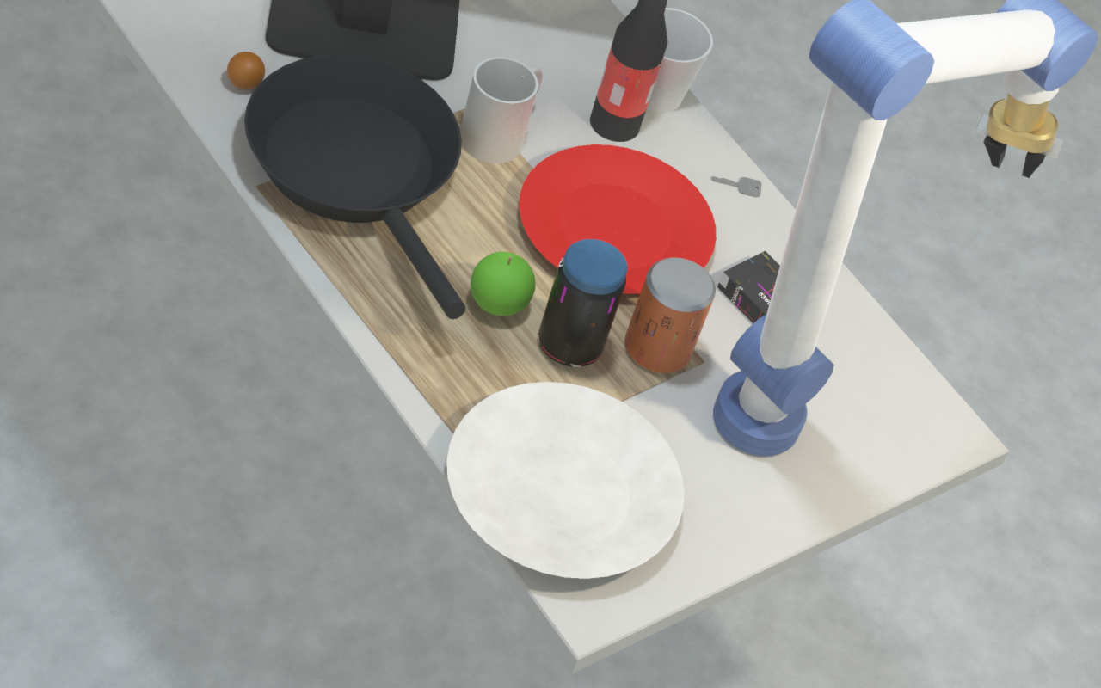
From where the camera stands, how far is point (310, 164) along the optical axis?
2.49 meters

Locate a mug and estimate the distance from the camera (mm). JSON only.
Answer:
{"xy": [499, 108], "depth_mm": 2489}

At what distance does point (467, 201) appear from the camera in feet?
8.22

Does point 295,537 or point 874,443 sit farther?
point 295,537

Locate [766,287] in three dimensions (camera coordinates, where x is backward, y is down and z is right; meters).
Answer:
(-2.480, -0.062, 0.238)

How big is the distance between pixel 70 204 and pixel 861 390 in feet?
4.78

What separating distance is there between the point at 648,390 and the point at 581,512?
0.622ft

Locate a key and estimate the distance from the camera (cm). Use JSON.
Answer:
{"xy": [743, 185], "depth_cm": 261.1}

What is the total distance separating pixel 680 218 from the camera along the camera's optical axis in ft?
8.35

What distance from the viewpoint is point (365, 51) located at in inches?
103.05

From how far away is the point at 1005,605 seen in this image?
3.28 meters

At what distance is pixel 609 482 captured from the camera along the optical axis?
228.9cm

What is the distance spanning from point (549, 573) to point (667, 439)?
0.24 meters

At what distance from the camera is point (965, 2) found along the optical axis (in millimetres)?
4163

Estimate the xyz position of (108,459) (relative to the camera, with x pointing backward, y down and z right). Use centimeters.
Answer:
(-312.6, 16.0, -61.2)

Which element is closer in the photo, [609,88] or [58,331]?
[609,88]

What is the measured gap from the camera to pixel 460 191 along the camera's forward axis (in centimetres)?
251.5

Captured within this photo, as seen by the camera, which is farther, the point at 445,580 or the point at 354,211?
the point at 445,580

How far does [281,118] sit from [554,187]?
31.5 centimetres
